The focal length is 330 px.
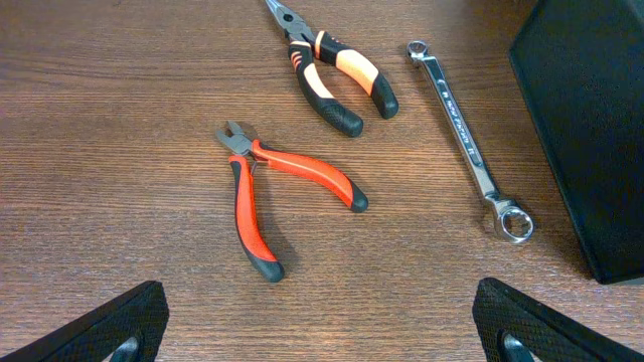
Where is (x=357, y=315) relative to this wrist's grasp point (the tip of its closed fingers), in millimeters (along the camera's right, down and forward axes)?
(19, 37, 76)

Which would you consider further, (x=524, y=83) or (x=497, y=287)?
(x=524, y=83)

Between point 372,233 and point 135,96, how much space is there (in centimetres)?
20.1

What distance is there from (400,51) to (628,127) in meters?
0.156

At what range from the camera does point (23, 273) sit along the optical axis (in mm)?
183

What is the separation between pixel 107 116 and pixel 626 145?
1.027 feet

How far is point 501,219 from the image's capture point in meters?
0.187

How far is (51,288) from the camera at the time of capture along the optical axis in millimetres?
179

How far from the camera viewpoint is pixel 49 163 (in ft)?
0.711

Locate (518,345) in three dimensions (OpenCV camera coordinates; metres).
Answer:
(0.048, 0.040, 0.079)

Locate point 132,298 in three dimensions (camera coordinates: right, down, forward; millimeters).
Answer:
(-47, 29, 80)

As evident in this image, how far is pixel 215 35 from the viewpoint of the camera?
27.2 centimetres

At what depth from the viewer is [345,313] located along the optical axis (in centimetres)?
17.2

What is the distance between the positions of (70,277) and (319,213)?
14.5cm

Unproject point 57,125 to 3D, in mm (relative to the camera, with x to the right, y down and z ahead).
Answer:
(-190, -40, 231)

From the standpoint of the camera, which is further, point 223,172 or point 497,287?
point 223,172

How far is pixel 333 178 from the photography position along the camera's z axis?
195 millimetres

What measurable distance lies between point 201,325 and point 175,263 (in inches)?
1.50

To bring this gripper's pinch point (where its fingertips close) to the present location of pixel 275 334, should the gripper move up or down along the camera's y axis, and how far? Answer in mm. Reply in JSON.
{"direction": "down", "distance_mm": 45}

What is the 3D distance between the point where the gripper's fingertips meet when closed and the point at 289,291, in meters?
0.088

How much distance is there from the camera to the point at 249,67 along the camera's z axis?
0.835ft

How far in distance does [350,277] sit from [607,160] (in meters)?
0.146

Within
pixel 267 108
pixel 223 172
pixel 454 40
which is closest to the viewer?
pixel 223 172

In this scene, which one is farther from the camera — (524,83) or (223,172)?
(524,83)

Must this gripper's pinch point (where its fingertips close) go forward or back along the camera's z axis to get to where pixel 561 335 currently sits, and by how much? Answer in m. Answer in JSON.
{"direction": "back", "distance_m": 0.034}

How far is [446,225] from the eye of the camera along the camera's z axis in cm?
19.3

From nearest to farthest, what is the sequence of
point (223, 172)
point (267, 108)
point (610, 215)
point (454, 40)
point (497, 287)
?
point (497, 287) < point (610, 215) < point (223, 172) < point (267, 108) < point (454, 40)
